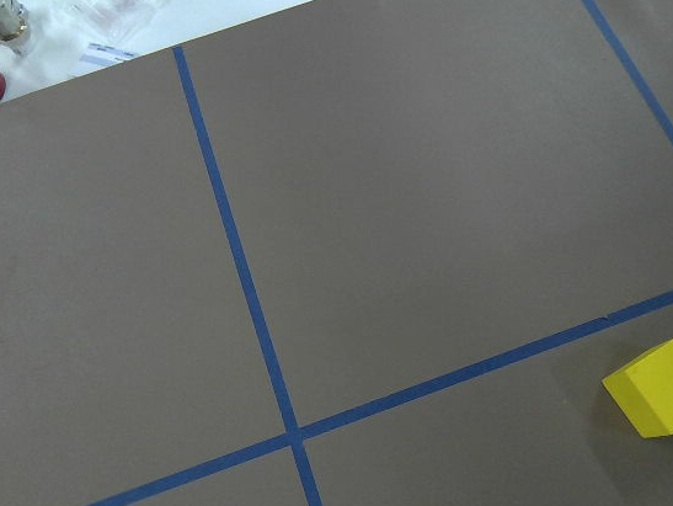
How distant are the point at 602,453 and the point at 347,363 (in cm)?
20.6

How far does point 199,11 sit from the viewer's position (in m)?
0.679

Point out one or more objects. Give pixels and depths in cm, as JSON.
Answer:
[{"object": "yellow block", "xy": [663, 387], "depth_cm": 39.5}]

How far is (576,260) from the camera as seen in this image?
480 millimetres

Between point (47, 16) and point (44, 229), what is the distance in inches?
12.70

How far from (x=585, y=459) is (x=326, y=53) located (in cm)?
42.9

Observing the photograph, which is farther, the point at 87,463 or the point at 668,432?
the point at 87,463

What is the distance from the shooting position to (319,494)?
0.434 m

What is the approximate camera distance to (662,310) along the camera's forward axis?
46.1 centimetres

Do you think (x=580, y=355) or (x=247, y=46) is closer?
(x=580, y=355)

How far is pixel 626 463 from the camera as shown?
425 mm

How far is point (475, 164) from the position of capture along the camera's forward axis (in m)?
0.516

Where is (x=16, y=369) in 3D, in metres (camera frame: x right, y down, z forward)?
(-0.270, 0.099, 0.483)

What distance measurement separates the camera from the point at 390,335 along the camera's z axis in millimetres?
470

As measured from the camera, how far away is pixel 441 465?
0.434 meters

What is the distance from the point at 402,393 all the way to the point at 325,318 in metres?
0.088

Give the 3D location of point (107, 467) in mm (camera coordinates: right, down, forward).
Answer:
(-181, 169, 451)

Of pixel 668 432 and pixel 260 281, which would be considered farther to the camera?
pixel 260 281
